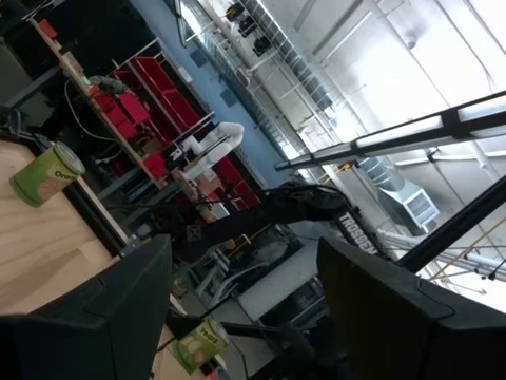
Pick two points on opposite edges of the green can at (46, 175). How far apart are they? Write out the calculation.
Real size ≈ 6.5 cm
Edge pixels: (34, 159), (58, 191)
Apparent size = √((58 − 34)² + (191 − 159)²) = 40 px
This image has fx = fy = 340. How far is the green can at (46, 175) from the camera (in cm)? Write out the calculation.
Depth = focal length × real size / apparent size = 340 × 6.5 / 40 = 55.2 cm
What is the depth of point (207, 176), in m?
3.161
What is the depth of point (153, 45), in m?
4.393
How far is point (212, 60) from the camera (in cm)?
481.9
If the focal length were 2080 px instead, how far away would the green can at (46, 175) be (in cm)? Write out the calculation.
Depth = focal length × real size / apparent size = 2080 × 6.5 / 40 = 338.0 cm
